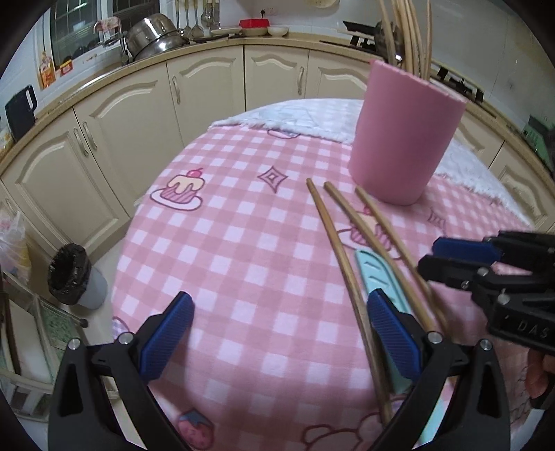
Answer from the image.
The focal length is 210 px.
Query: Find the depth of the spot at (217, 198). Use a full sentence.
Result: The spot at (217, 198) lies at roughly 16 cm from the camera.
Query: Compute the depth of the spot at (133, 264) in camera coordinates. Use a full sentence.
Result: Relative to the camera, the spot at (133, 264) sits at a depth of 12 cm.
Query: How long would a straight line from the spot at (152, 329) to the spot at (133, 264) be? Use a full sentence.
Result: A straight line from the spot at (152, 329) to the spot at (133, 264) would be 7 cm long.
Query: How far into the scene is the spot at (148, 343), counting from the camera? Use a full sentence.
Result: The distance from the camera to the spot at (148, 343) is 7 cm.
